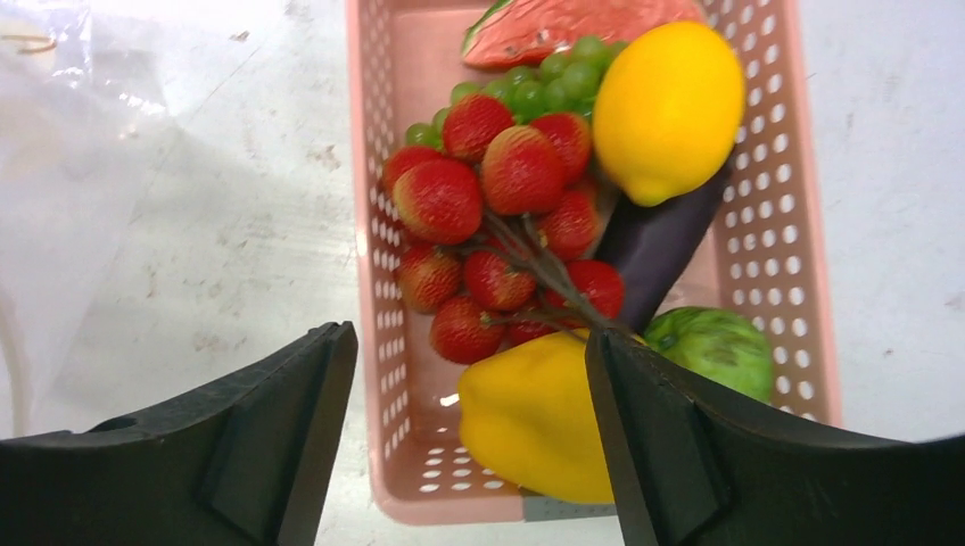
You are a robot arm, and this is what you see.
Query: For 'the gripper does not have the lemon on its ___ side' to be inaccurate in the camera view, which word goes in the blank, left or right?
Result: Right.
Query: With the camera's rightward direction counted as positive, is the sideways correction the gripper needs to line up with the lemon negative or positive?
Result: Positive.
